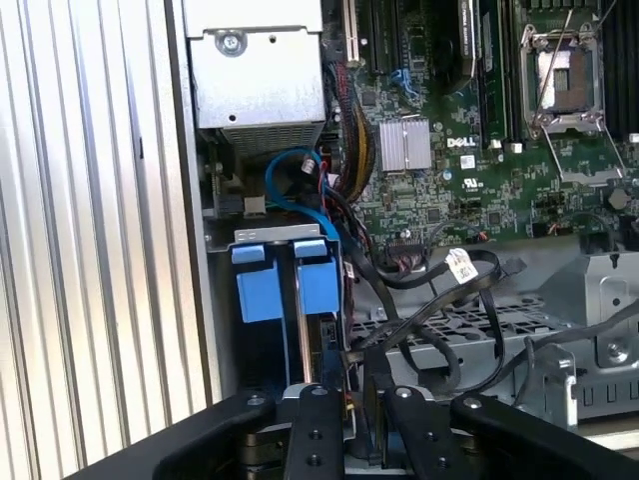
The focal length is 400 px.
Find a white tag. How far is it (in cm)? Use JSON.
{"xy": [457, 259], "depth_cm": 24.0}
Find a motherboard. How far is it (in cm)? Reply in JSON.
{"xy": [453, 77], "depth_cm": 29.3}
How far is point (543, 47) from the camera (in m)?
0.352
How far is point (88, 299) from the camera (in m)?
0.350
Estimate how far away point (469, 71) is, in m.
0.280
